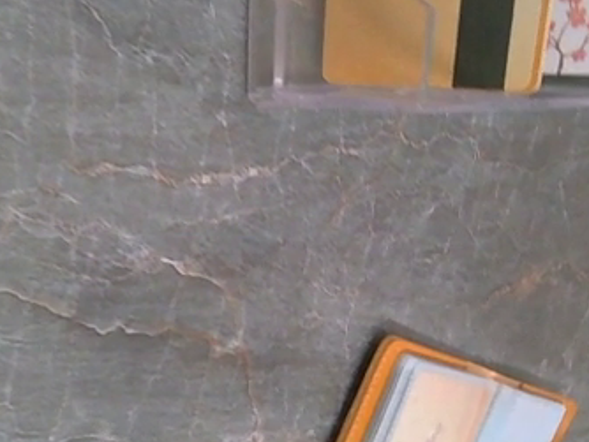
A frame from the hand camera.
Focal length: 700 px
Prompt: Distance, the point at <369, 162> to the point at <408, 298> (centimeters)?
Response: Approximately 5.9 centimeters

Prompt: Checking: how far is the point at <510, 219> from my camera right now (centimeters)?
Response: Approximately 29.4 centimeters

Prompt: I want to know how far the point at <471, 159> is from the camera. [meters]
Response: Approximately 0.268 meters

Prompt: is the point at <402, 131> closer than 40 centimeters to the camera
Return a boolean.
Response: True

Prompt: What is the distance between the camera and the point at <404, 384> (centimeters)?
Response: Approximately 25.7 centimeters

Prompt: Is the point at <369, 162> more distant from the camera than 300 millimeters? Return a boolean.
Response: False

